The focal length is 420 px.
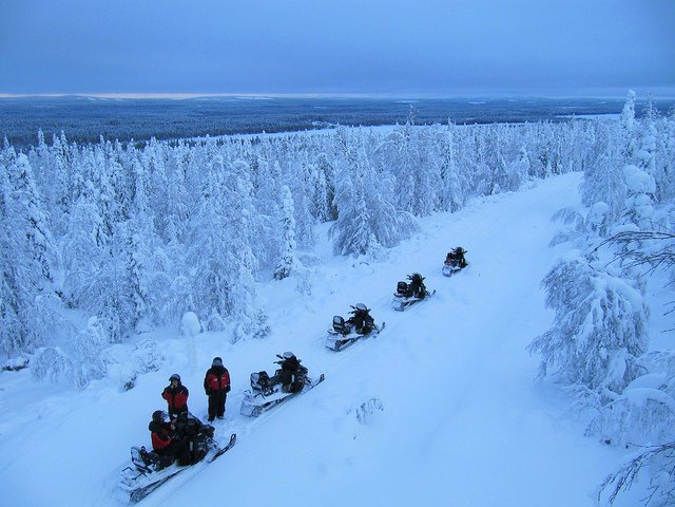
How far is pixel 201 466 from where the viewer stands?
7766 mm

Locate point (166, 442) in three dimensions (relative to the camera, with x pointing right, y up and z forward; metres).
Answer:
(-2.98, -3.28, 7.36)

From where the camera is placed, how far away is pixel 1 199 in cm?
1862

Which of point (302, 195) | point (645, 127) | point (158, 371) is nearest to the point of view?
point (158, 371)

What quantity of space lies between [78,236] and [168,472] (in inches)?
716

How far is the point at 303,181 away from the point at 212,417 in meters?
31.4

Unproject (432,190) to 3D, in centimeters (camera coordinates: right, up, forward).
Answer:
(835, 549, 3700)

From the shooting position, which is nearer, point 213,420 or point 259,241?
point 213,420

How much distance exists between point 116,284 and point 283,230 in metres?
7.89

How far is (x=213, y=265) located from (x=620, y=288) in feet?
41.9

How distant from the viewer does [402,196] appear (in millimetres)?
35719

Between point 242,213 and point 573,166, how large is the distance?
7708 cm

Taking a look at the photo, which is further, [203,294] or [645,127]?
[645,127]

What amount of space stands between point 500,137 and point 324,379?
5243 centimetres

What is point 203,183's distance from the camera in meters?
15.4

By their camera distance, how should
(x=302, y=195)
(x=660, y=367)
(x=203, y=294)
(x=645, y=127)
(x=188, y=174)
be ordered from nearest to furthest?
1. (x=660, y=367)
2. (x=203, y=294)
3. (x=645, y=127)
4. (x=302, y=195)
5. (x=188, y=174)

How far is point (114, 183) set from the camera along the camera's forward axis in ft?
144

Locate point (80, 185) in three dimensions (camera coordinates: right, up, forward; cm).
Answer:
(-2388, 633, 3934)

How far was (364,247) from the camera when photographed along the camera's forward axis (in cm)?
2400

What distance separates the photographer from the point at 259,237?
2538 cm

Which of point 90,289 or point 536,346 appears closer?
point 536,346

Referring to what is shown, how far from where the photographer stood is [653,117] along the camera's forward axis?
24.1 metres

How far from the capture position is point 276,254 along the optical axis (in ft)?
85.5
